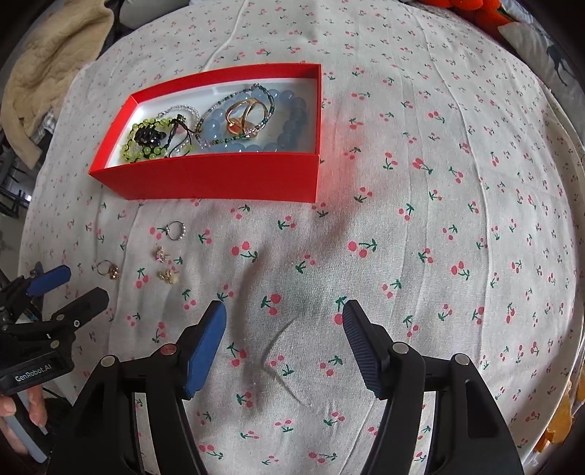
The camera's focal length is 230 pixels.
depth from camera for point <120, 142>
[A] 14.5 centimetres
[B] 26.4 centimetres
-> [A] 14.5 centimetres
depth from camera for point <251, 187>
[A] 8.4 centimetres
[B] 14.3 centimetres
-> [B] 14.3 centimetres
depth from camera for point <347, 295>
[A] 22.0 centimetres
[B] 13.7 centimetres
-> [B] 13.7 centimetres
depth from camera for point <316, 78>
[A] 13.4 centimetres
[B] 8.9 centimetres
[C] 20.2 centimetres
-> [A] 13.4 centimetres
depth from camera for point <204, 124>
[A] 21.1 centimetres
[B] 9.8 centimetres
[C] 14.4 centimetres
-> [C] 14.4 centimetres
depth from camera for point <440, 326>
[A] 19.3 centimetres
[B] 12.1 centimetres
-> [B] 12.1 centimetres
